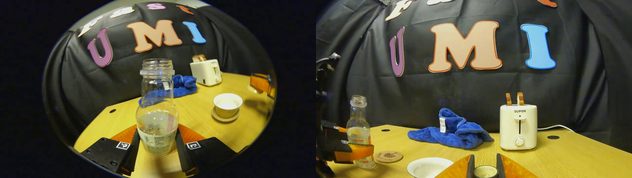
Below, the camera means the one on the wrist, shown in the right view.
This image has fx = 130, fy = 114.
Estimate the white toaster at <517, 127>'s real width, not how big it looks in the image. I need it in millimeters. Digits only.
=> 122
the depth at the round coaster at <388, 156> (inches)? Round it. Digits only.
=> 11
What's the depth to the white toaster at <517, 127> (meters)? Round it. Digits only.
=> 0.39
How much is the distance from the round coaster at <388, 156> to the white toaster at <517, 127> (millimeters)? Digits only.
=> 415
